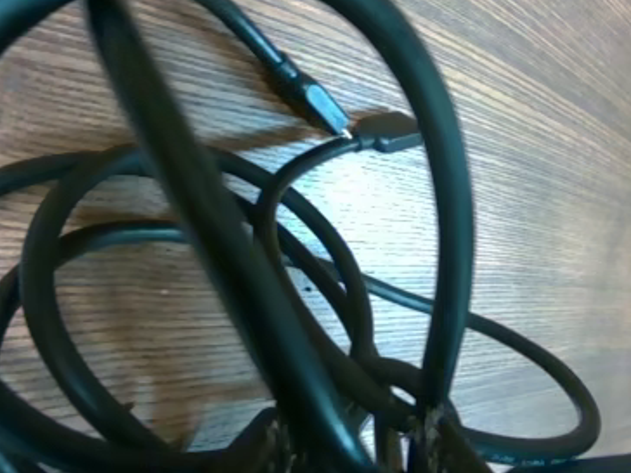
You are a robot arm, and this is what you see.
depth to the point at (x=552, y=44) - 258 millimetres
true distance the point at (x=494, y=447) to the point at (x=299, y=64) - 119 millimetres
the point at (x=311, y=84) observed depth - 170 millimetres
the point at (x=340, y=42) / the point at (x=552, y=44) distance - 134 millimetres
far object the point at (x=299, y=64) vs the point at (x=494, y=447) - the point at (x=299, y=64)
the point at (x=564, y=352) or the point at (x=299, y=253) farther away - the point at (x=564, y=352)
the point at (x=340, y=42) z-depth - 179 millimetres
dist the point at (x=299, y=253) to the point at (x=564, y=352) - 265 millimetres
